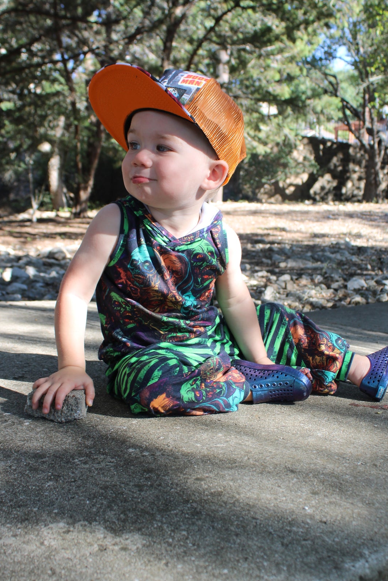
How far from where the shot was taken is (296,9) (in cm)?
937

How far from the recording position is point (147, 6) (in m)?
9.63

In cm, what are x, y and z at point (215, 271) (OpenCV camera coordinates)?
(7, -7, 210)

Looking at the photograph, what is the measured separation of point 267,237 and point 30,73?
454 cm

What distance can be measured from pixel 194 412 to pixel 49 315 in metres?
1.81

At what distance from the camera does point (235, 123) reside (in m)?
2.01

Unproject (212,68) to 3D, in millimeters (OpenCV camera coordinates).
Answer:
(362, -4329, 11976)

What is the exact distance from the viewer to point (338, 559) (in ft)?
3.52

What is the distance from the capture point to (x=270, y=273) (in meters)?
5.88

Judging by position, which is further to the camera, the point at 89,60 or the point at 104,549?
the point at 89,60

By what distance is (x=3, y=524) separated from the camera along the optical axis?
1.17 meters

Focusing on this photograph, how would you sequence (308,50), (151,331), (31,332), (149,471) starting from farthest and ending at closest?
(308,50), (31,332), (151,331), (149,471)

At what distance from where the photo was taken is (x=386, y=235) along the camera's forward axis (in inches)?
347

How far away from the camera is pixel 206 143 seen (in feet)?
6.41

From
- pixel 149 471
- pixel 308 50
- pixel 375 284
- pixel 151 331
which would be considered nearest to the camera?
pixel 149 471

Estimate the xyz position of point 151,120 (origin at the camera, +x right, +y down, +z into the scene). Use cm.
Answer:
(-13, -53, 191)

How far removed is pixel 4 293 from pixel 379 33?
35.8 feet

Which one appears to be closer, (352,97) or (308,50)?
(308,50)

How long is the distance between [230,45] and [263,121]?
4268 millimetres

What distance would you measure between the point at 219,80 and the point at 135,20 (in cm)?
217

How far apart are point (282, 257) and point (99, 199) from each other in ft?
39.0

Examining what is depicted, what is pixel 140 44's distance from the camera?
32.6 ft
